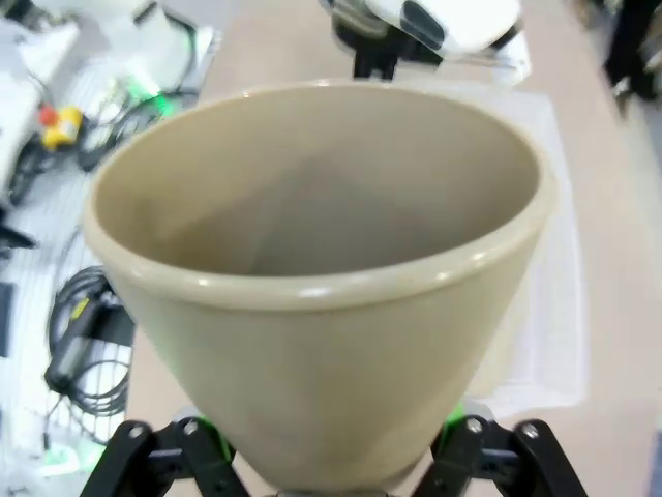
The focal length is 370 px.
Give me the direct distance from the point at (x=306, y=34) to the point at (x=77, y=438). (in meters) Use a full sentence. The point at (x=77, y=438) lies at a distance from the point at (x=306, y=34) of about 0.712 m.
How far does the point at (x=306, y=34) lie from the point of view of this shot? (in meters) Use a full sentence. The z-distance from the camera to the point at (x=306, y=34) is 0.466 m.
Depth ordering question: the point at (x=637, y=146) in front of the point at (x=574, y=233) relative to the camera? Yes or no? No.
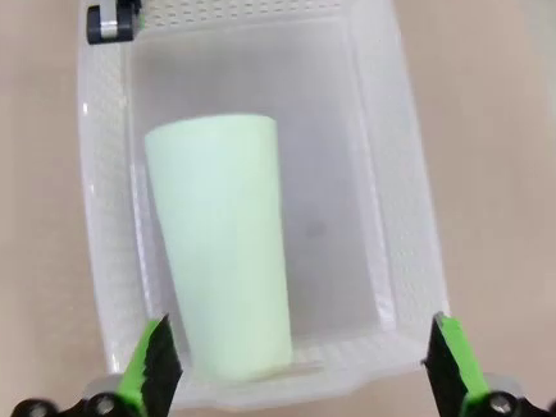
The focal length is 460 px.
Give me the direct distance from the point at (x=108, y=349) to the basket located at (x=388, y=164). (in meters) Use a full sentence. The basket located at (x=388, y=164) lies at a distance from the point at (x=108, y=349) of about 0.230 m.
How far does the cup located at (x=218, y=242) lie from the point of view of this shot? (in meters) Use a full sentence. The z-distance from the camera to the cup located at (x=218, y=242) is 0.243 m.
Depth ordering question: the point at (x=229, y=154) in front of the basket located at (x=388, y=164) relative to the camera? Yes or no? Yes.
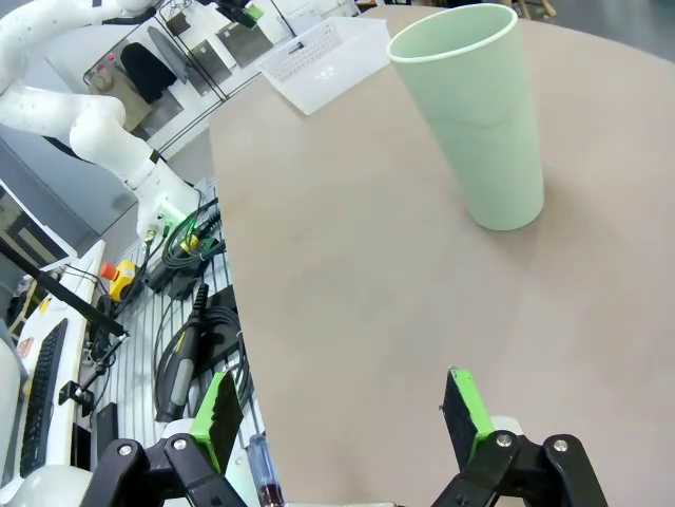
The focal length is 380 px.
Give me the direct distance from the point at (x=68, y=221) to the point at (x=251, y=256). (in meters) Use a full sentence. The point at (x=251, y=256) lies at a distance from the point at (x=68, y=221) of about 4.707 m.
How far does the point at (x=68, y=221) lie from the point of view of this shot? (in meters) Use a full sentence. The z-distance from the camera to the point at (x=68, y=221) is 3.830 m.
Depth ordering question: the green cup located at (x=475, y=117) in front of the point at (x=494, y=486) relative to the camera? Yes or no? No.
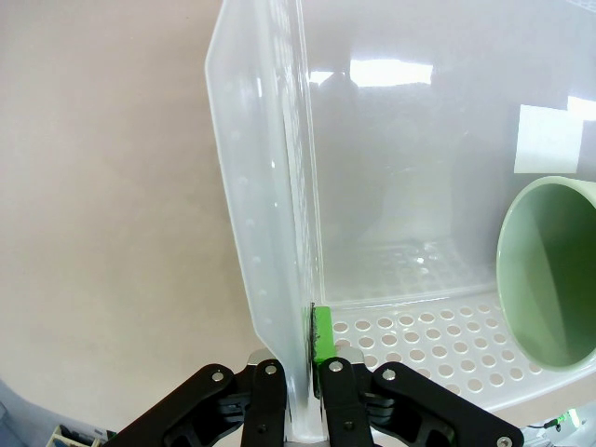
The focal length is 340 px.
Give me the direct distance from the point at (x=146, y=87) to the point at (x=72, y=334). (in meters) Use a full sentence. The point at (x=72, y=334) lies at a distance from the point at (x=146, y=87) of about 0.211 m.
How far does the point at (x=72, y=334) lie from the point of view of this shot? (in meters) Use a full sentence. The z-distance from the camera to the point at (x=72, y=334) is 0.226 m.
Depth ordering question: the point at (x=418, y=117) in front of the point at (x=44, y=308) relative to the camera? Yes or no? Yes.
